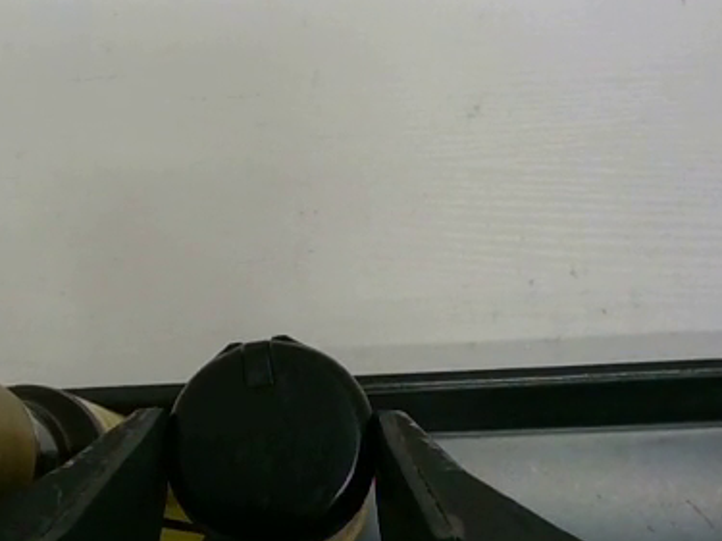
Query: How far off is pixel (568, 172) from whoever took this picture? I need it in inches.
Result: 10.9 in from the camera.
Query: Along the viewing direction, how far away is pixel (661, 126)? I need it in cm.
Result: I'd say 28.5 cm.
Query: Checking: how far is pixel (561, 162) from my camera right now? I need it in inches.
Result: About 11.0 in.
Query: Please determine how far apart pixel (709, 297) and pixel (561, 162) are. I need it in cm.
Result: Just about 6.8 cm.
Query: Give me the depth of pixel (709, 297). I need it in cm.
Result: Its depth is about 26.2 cm.
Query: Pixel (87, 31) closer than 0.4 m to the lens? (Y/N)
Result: Y
